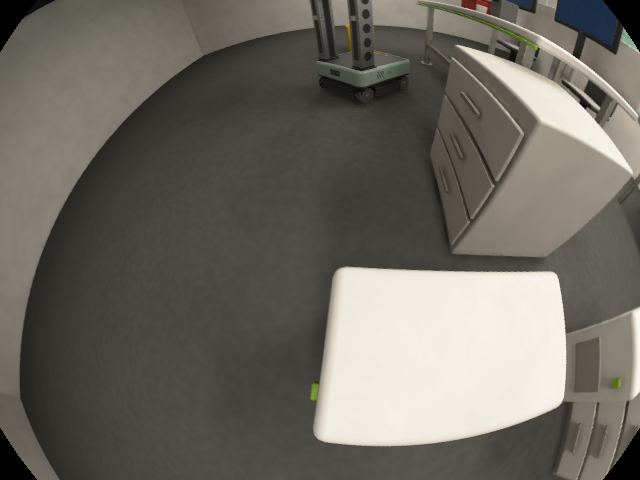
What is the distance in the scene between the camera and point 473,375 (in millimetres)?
210

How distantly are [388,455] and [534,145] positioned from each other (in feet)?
3.042

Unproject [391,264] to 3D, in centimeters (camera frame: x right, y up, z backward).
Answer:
(25.6, -8.8, -76.9)

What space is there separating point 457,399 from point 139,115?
4.446 m

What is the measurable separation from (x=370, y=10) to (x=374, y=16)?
4584 mm

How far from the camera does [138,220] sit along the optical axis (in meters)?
1.098

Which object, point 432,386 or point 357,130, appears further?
point 357,130

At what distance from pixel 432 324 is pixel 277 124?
142.2 centimetres

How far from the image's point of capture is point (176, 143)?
57.79 inches

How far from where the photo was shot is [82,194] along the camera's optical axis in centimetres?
161.3

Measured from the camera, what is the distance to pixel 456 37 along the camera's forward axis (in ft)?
9.440

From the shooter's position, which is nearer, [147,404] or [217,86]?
[147,404]

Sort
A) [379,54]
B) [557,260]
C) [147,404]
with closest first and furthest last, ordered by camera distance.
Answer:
[147,404]
[557,260]
[379,54]

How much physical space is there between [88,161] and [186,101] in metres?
2.260

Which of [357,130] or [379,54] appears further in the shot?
[379,54]

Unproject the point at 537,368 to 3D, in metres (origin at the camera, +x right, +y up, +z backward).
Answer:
(0.333, -0.197, -0.183)

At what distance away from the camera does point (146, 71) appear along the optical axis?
2695mm

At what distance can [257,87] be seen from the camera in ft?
5.688

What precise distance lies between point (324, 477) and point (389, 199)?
1.095 m

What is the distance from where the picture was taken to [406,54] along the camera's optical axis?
1.923 meters

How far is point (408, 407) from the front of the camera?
0.209 meters

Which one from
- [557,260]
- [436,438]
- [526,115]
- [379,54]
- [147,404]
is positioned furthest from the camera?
[379,54]

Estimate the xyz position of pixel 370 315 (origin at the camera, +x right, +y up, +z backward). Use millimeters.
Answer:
(66, -99, -276)
